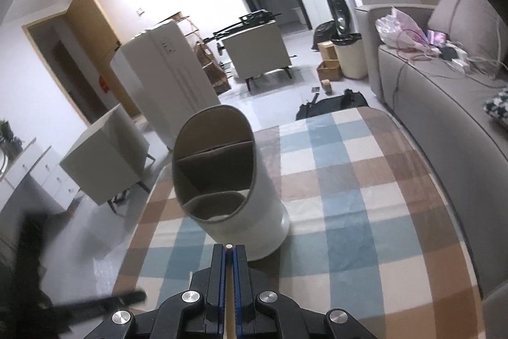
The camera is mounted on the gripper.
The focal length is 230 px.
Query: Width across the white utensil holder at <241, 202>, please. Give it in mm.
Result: 108 mm.
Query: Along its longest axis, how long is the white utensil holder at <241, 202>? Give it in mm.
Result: 202 mm.
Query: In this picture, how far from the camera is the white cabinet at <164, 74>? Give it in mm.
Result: 861 mm.
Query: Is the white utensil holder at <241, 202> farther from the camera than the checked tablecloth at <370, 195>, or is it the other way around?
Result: The checked tablecloth.
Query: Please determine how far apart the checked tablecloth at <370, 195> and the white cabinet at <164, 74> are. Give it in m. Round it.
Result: 0.92 m.
